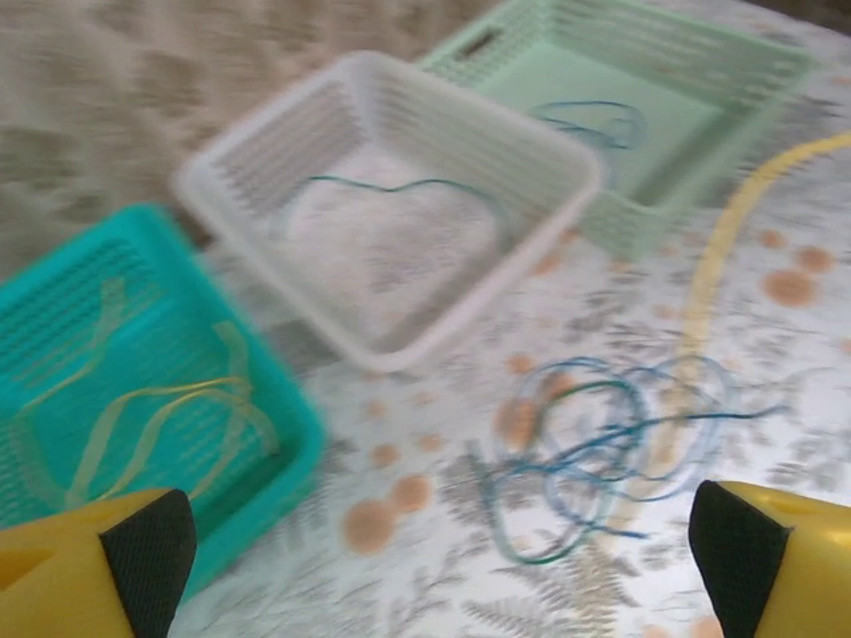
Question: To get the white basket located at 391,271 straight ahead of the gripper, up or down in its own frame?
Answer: down

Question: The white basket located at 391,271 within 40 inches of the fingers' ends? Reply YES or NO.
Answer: YES

